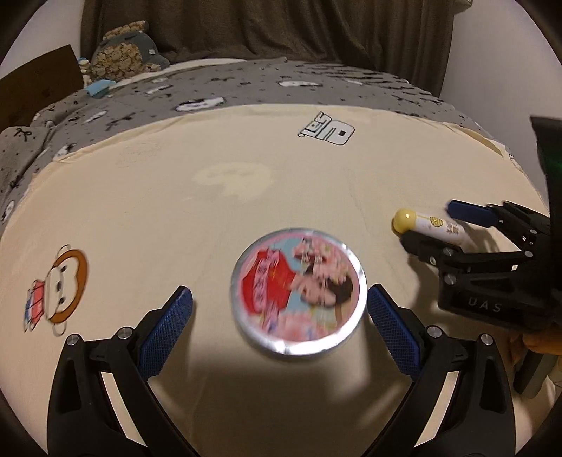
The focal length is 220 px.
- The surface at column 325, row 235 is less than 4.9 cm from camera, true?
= No.
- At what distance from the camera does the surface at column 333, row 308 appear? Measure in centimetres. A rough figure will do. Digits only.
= 9
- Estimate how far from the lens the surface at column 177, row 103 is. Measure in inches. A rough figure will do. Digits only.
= 13
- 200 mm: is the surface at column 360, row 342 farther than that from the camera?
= No.
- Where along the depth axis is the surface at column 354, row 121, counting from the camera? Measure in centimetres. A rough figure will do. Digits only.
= 28
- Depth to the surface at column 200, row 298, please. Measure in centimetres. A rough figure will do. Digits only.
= 12
